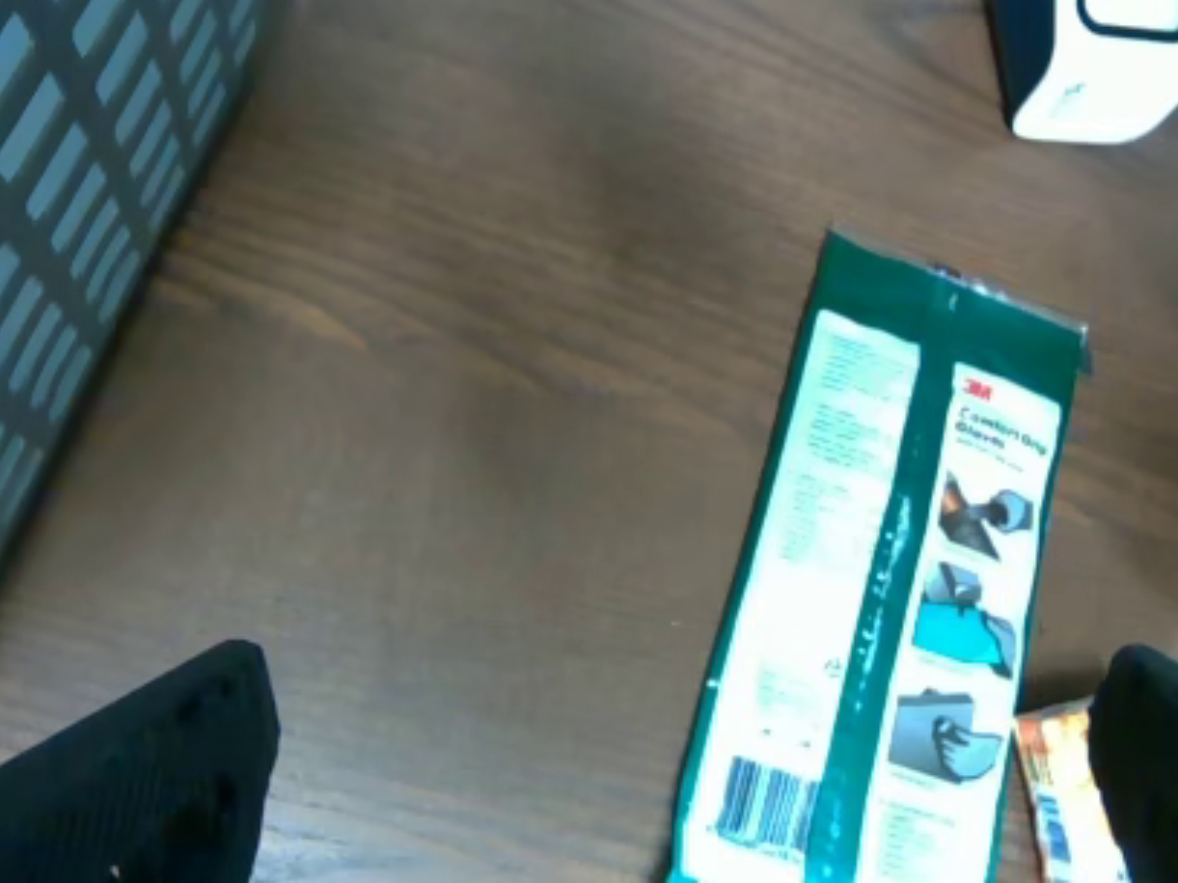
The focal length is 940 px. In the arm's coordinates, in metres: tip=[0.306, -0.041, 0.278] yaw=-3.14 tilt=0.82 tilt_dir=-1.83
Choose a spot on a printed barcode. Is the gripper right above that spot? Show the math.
Printed barcode: pixel (765, 820)
Where the gripper would land: (468, 684)
Offset right in the picture ≈ 0.116 m
Offset up in the picture ≈ -0.048 m
Picture right, in the arm's axes = (cos(yaw), sin(yaw)) = (cos(-3.14), sin(-3.14)) = (-1.000, -0.002)
Picture up, in the arm's axes = (-sin(yaw), cos(yaw)) = (0.002, -1.000)
Move = offset right * picture right + offset up * picture up = 0.116 * (-1.000, -0.002) + (-0.048) * (0.002, -1.000) = (-0.116, 0.048) m
Goal = tip + move = (0.306, -0.041) + (-0.116, 0.048) = (0.190, 0.007) m
Length of the move = sqrt((-0.116)^2 + 0.048^2) = 0.126 m
Lined up (within 0.02 m)? 0.126 >= 0.02, so no
